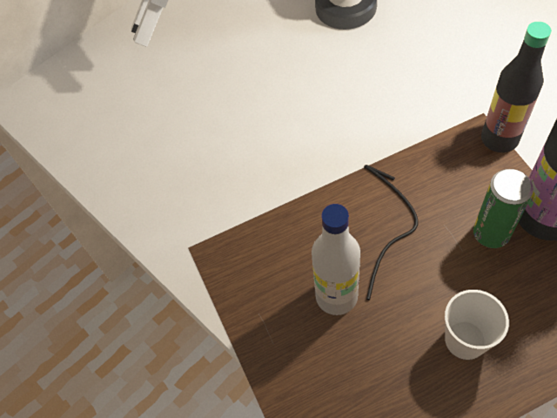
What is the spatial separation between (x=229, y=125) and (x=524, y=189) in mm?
489

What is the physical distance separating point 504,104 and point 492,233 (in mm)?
188

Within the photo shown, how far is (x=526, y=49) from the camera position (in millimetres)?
828

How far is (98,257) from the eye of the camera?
5.533 ft

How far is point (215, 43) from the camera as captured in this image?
116.8cm

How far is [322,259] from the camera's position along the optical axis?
76.0cm

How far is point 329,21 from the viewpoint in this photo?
1.149 m

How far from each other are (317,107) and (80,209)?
71.7 centimetres

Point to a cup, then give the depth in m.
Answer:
(474, 323), 0.854 m

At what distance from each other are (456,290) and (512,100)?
0.913ft

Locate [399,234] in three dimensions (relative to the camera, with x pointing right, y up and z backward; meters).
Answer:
(0.179, -0.038, -0.939)

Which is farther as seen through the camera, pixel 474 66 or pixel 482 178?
pixel 474 66

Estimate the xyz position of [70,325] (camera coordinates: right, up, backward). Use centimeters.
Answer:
(-57.4, -32.1, -175.1)

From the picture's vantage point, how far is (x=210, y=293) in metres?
0.919

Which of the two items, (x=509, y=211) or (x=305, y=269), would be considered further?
(x=305, y=269)

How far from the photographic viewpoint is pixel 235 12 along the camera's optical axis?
1.204 m

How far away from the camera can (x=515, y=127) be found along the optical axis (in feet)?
3.082

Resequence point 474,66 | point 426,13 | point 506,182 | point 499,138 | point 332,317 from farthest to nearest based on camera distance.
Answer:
point 426,13 > point 474,66 > point 499,138 > point 332,317 > point 506,182
